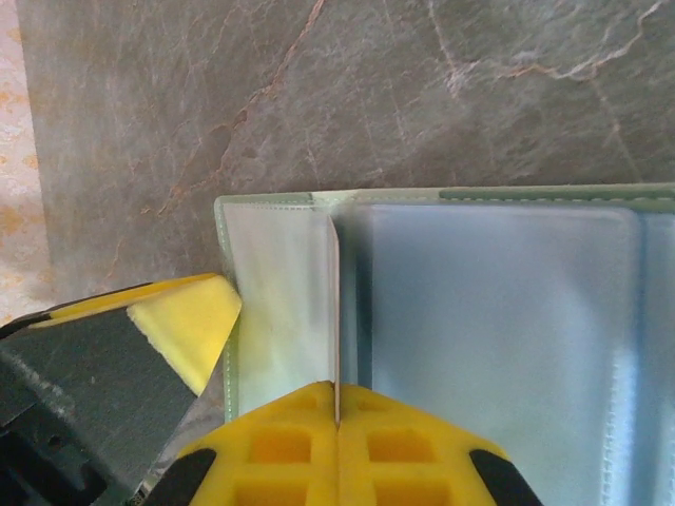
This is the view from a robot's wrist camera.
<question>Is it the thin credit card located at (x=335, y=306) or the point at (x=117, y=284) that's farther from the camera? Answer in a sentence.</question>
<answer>As for the thin credit card located at (x=335, y=306) and the point at (x=117, y=284), the farther away is the point at (x=117, y=284).</answer>
